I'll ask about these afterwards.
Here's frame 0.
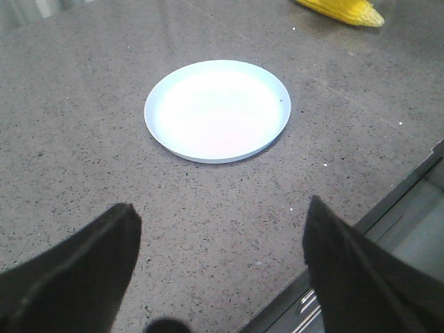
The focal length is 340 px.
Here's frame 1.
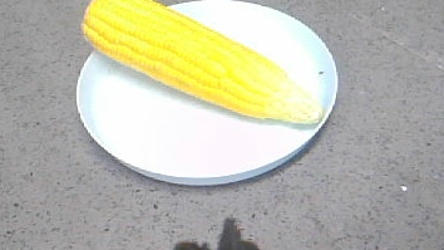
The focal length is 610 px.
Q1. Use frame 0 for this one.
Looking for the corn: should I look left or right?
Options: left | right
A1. right

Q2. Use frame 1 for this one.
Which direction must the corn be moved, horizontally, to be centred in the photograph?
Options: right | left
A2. right

